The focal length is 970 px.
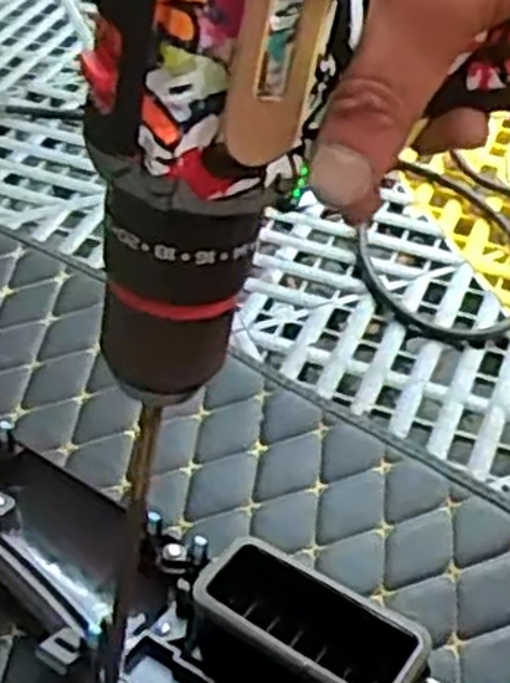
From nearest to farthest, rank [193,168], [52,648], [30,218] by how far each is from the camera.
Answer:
[193,168]
[52,648]
[30,218]

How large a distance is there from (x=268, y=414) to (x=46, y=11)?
2.158 feet

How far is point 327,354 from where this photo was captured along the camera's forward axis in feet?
2.35

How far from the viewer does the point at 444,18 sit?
0.25 meters

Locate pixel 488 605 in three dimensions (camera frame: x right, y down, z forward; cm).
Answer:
(13.6, 15.3, 56.4)

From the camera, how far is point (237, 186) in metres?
0.26

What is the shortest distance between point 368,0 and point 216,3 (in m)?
0.05

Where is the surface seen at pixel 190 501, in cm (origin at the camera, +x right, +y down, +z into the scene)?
(-4.0, 10.0, 62.1)

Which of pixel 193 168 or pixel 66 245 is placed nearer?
pixel 193 168

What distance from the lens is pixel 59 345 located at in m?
0.72

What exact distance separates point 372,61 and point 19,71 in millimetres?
834

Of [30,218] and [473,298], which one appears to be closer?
[473,298]

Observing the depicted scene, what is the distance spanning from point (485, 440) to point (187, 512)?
205 millimetres

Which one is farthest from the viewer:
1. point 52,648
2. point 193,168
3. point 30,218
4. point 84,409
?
point 30,218

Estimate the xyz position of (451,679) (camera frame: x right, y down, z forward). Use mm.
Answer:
(108, 184, 536)

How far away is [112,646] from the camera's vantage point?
520mm

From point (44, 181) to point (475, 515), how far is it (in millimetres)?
497

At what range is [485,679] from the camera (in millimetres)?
534

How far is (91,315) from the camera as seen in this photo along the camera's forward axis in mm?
736

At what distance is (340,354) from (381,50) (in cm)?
47.2

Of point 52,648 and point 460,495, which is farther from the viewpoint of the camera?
point 460,495

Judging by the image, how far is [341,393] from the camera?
2.283 ft

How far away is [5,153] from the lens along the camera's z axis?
91.1 centimetres
